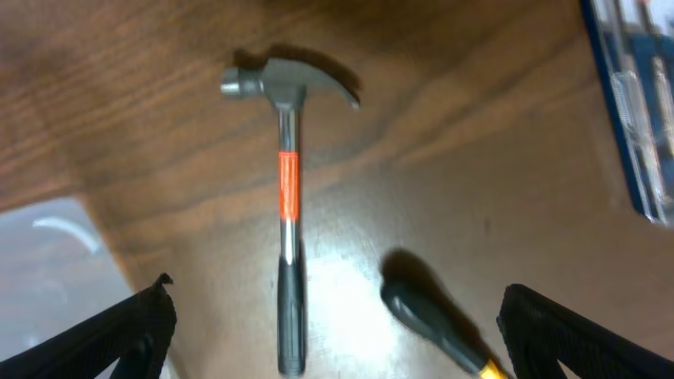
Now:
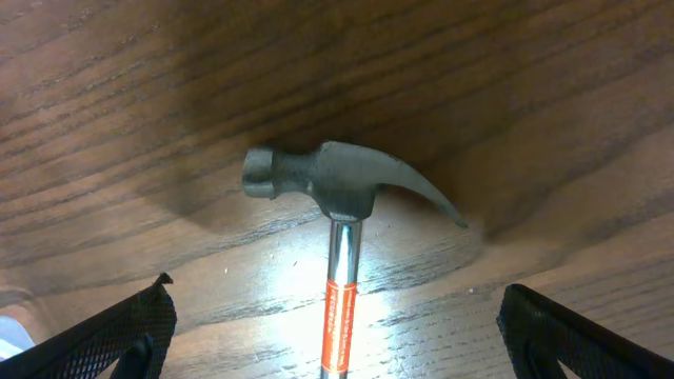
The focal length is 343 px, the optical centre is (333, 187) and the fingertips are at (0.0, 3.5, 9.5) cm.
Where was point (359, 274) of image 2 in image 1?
[304, 153]
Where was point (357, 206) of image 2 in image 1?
[292, 98]
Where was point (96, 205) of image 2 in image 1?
[129, 119]
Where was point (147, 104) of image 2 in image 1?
[159, 47]
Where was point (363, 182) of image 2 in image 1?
[295, 82]
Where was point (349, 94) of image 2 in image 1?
[286, 32]
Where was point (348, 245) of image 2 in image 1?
[291, 129]
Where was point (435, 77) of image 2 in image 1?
[338, 17]
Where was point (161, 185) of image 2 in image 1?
[171, 101]
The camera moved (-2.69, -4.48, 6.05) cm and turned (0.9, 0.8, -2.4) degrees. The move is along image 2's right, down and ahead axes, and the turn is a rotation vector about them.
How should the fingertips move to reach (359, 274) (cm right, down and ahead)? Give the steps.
Match in image 1: (304, 153)
Lens distortion: small
Corrected for the turn = (304, 153) rotated by (-0.9, -0.8, 2.4) degrees = (301, 157)
Disparity in y = 157 − 274 = -117 px
Pixels from centre = 157 − 187 = -30 px
Depth = (focal length × move down − pixels from centre × move ahead) ÷ disparity = (343 × (-4.48) − (-30) × 6.05) ÷ (-117) = (-1536.64 − (-181.5)) ÷ (-117) = -1355.14 ÷ (-117) = 11.6 cm
Right of the camera = (x − centre x) × depth ÷ focal length = (359 − 333) × 11.6 ÷ 343 = 0.9 cm
Down from the camera = (y − centre y) × depth ÷ focal length = (274 − 187) × 11.6 ÷ 343 = 2.9 cm
From the fingertips = (right, down, depth) − fingertips = (0.9, 2.9, 11.6) − (0.0, 3.5, 9.5) = (0.9, -0.6, 2.1) cm
Between the fingers? no
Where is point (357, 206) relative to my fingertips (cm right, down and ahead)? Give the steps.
Match in image 1: (292, 98)
Lens distortion: small
Corrected for the turn = (292, 98) rotated by (-0.9, -0.8, 2.4) degrees = (291, 102)
Disparity in y = 102 − 206 = -104 px
Pixels from centre = 102 − 187 = -85 px
Depth = (focal length × move down − pixels from centre × move ahead) ÷ disparity = (343 × (-4.48) − (-85) × 6.05) ÷ (-104) = (-1536.64 − (-514.25)) ÷ (-104) = -1022.39 ÷ (-104) = 9.8 cm
Right of the camera = (x − centre x) × depth ÷ focal length = (357 − 333) × 9.8 ÷ 343 = 0.7 cm
Down from the camera = (y − centre y) × depth ÷ focal length = (206 − 187) × 9.8 ÷ 343 = 0.5 cm
From the fingertips = (right, down, depth) − fingertips = (0.7, 0.5, 9.8) − (0.0, 3.5, 9.5) = (0.7, -3.0, 0.3) cm
Between the fingers? no
